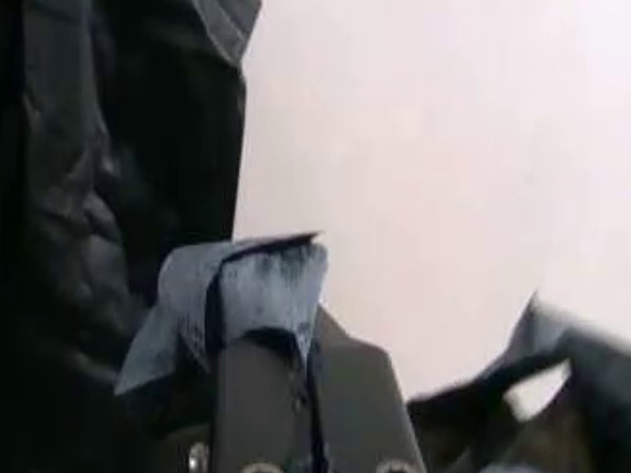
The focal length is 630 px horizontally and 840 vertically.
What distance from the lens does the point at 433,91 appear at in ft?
2.082

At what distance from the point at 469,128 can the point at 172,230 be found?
15.77 inches

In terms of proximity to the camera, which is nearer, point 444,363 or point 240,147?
point 240,147

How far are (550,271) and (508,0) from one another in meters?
0.279

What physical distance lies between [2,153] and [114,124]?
62 mm

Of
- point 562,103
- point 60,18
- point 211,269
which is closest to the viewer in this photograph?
point 211,269

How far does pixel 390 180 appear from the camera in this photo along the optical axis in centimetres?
61.1

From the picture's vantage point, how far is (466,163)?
0.688 meters

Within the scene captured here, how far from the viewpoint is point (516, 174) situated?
2.482ft

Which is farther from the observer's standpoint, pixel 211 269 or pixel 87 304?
pixel 87 304

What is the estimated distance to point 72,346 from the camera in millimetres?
358

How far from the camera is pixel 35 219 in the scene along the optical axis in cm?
33.4

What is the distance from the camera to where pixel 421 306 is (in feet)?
2.204

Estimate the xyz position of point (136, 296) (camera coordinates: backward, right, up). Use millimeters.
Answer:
(-369, -109, -27)

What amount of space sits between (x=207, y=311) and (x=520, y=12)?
656 mm

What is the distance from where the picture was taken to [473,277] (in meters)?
0.727

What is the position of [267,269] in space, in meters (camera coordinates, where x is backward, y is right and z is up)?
(-0.128, -0.010, -0.005)
